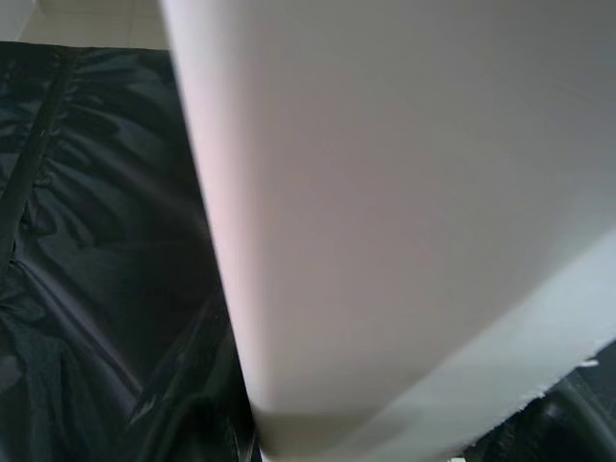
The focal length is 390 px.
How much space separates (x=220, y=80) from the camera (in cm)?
4.4

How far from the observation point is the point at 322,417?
60 mm

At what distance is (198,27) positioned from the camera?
42mm

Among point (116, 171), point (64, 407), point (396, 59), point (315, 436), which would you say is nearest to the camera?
point (396, 59)

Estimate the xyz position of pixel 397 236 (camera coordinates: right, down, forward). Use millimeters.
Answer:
(11, 1, 51)

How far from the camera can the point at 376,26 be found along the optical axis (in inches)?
1.57

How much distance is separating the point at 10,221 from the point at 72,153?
8.1 cm

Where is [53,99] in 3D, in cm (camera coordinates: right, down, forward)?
(-25.5, -12.8, 37.9)

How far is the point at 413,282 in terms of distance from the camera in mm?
55

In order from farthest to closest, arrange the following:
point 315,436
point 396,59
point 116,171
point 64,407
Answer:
point 116,171 → point 64,407 → point 315,436 → point 396,59

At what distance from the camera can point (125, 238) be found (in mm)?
288

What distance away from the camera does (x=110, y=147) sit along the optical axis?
346mm

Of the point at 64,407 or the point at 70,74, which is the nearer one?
the point at 64,407

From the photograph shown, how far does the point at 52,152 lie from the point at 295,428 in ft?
1.186

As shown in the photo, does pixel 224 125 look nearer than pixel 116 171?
Yes

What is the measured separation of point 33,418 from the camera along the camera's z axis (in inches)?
8.26

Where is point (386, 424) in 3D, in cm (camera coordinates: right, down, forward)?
(1.1, 3.0, 6.1)

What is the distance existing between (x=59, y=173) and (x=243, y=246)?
13.13 inches

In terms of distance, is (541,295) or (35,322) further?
(35,322)

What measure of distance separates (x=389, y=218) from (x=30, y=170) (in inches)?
14.22

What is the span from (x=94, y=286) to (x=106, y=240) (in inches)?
1.56

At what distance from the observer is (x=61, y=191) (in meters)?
0.306

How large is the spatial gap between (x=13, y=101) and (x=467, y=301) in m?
0.459
